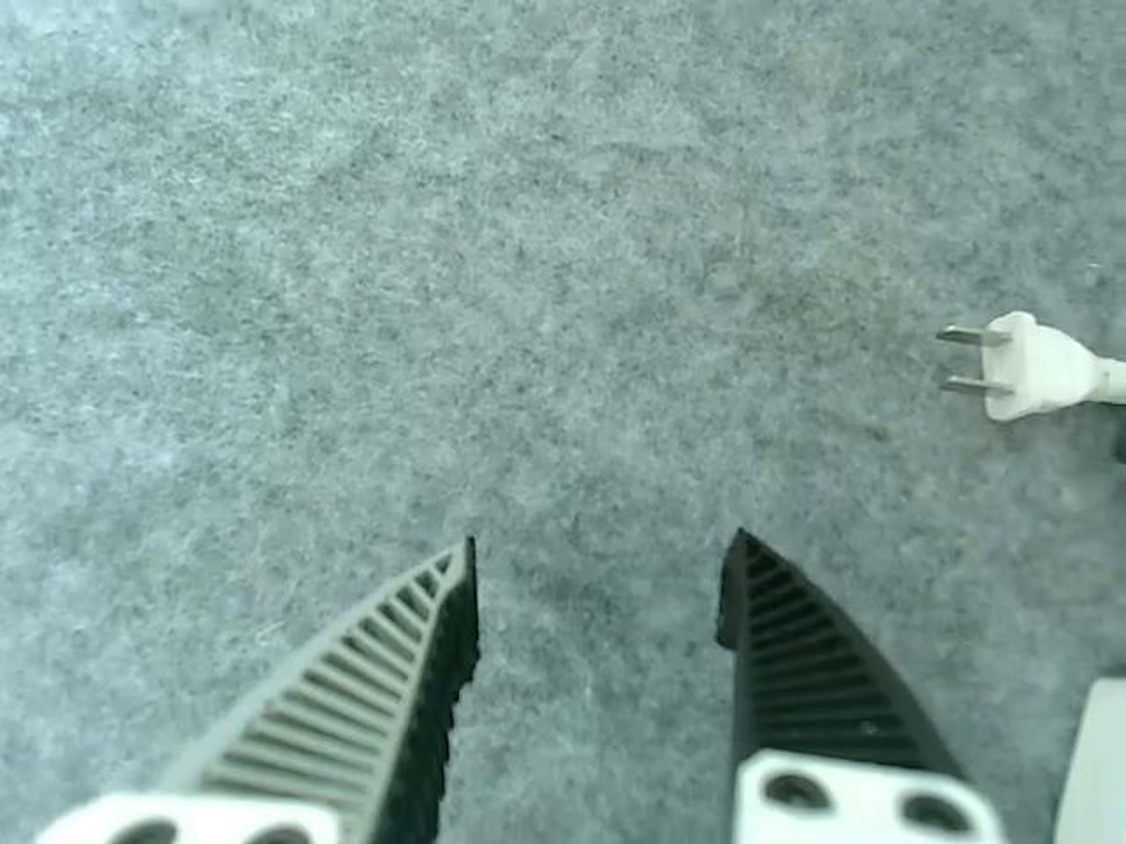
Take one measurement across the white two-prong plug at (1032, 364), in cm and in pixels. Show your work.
True size ≈ 2.3 cm
Endpoints: (1025, 314), (1040, 413)
Size in the image = √((1040 − 1025)² + (413 − 314)²) = 100 px
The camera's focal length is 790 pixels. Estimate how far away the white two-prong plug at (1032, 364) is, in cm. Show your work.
Distance from the camera = focal length × true size ÷ size in the image = 790 × 2.3 ÷ 100 = 18.2 cm
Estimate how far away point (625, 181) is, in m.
0.189
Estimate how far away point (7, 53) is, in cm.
17.7
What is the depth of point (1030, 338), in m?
0.182
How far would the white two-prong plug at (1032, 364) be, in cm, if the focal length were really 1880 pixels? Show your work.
Distance from the camera = focal length × true size ÷ size in the image = 1880 × 2.3 ÷ 100 = 43.2 cm
